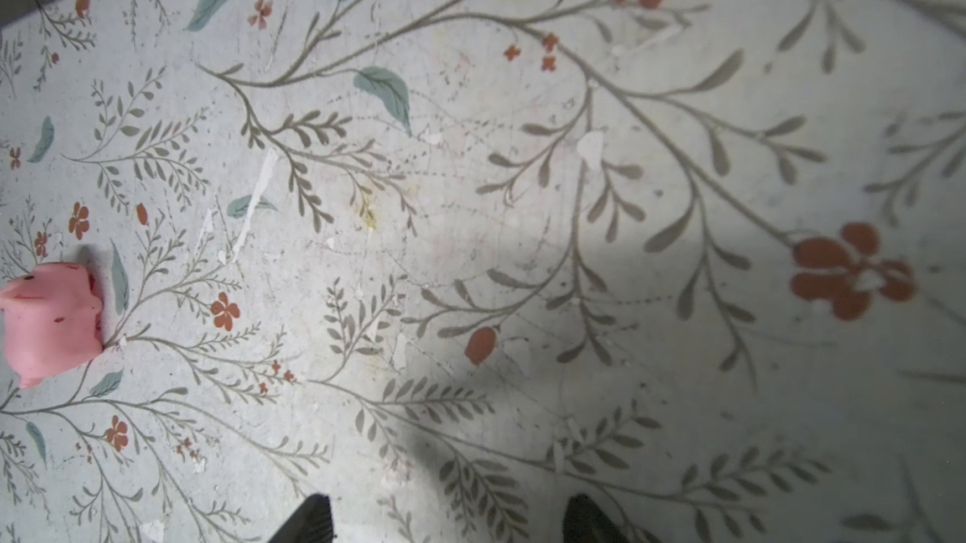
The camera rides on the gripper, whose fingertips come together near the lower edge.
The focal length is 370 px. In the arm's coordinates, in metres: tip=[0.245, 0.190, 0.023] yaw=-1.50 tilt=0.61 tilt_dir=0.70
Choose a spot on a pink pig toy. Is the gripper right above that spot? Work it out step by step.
Pink pig toy: at (49, 304)
Where the gripper would land: (463, 489)
Gap right in the picture ~ -0.173 m
Gap up in the picture ~ 0.051 m
Picture right, in the arm's axes = (cos(yaw), sin(yaw)) = (cos(-1.50), sin(-1.50)) = (0.071, -0.997)
Picture up, in the arm's axes = (-sin(yaw), cos(yaw)) = (0.997, 0.071)
Move = gap right * picture right + gap up * picture up = -0.173 * (0.071, -0.997) + 0.051 * (0.997, 0.071) = (0.039, 0.176) m
Goal = tip + move = (0.245, 0.190) + (0.039, 0.176) = (0.284, 0.366) m
Distance to move = sqrt(0.039**2 + 0.176**2) = 0.180 m
Lined up (within 0.02 m)? 0.180 >= 0.02, so no
